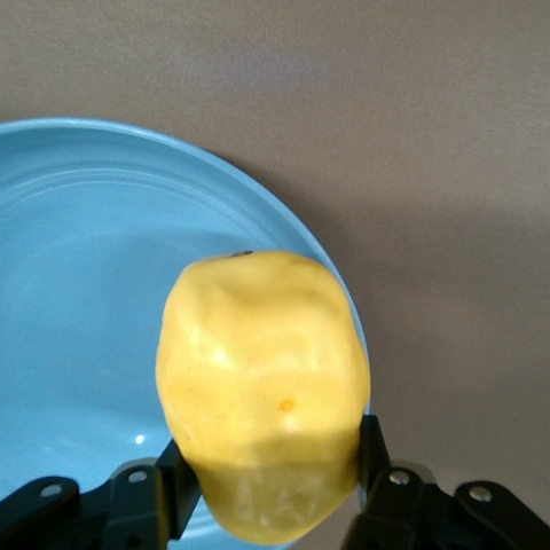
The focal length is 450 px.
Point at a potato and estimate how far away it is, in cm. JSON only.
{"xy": [261, 377], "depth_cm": 11.9}
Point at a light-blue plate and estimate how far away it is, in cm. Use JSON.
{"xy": [48, 287], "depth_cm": 17.5}
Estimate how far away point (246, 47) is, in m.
0.16
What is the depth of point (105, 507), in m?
0.11
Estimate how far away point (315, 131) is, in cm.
16.4
